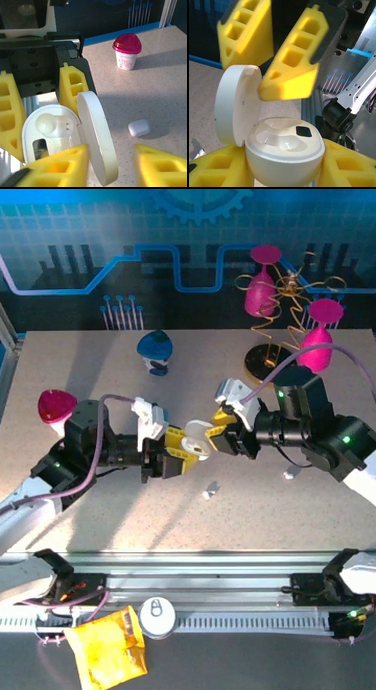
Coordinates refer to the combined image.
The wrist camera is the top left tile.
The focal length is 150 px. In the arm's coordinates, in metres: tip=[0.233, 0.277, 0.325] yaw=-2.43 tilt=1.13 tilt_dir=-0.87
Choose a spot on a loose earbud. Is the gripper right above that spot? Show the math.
Loose earbud: pixel (139, 127)
Going straight down, the gripper lands at: (111, 151)
Error right in the picture ≈ 0.079 m
Error up in the picture ≈ 0.160 m
Picture right, in the arm's axes = (cos(yaw), sin(yaw)) = (cos(-2.43), sin(-2.43)) = (-0.757, -0.653)
Picture up, in the arm's axes = (-sin(yaw), cos(yaw)) = (0.653, -0.757)
Move = error right × picture right + error up × picture up = 0.079 × (-0.757, -0.653) + 0.160 × (0.653, -0.757) = (0.045, -0.173) m
New position = tip + move = (0.233, 0.277) + (0.045, -0.173) = (0.278, 0.104) m
Distance to move = √(0.045² + (-0.173)²) = 0.179 m
Lined up (within 0.02 m)? 0.179 ≥ 0.02, so no
